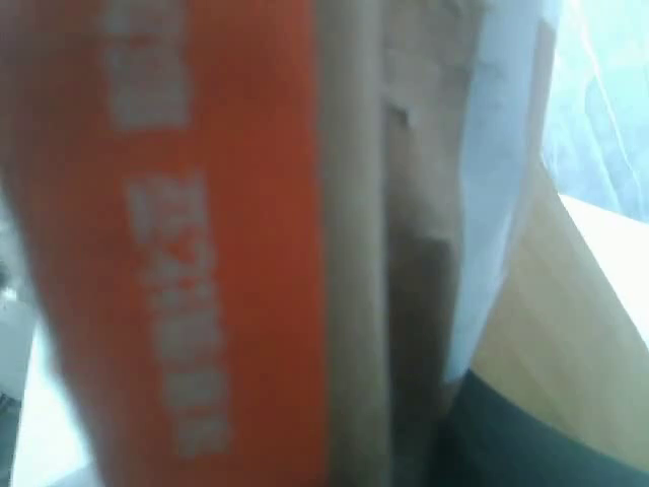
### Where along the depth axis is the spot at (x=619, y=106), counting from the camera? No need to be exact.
0.51 metres

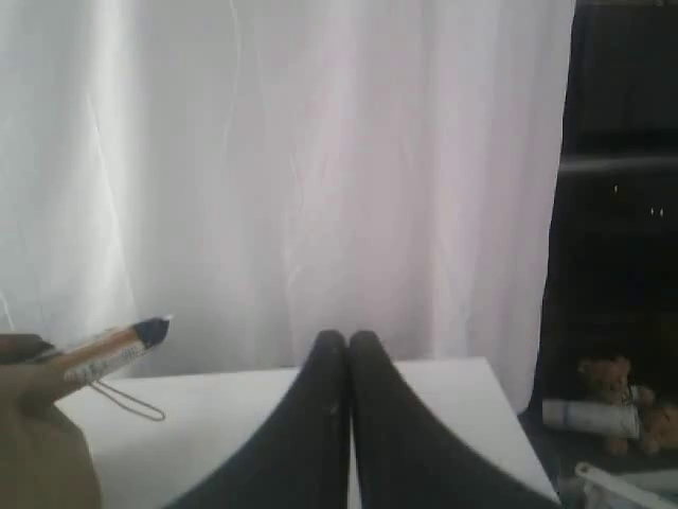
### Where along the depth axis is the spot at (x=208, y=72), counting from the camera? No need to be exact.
0.71 metres

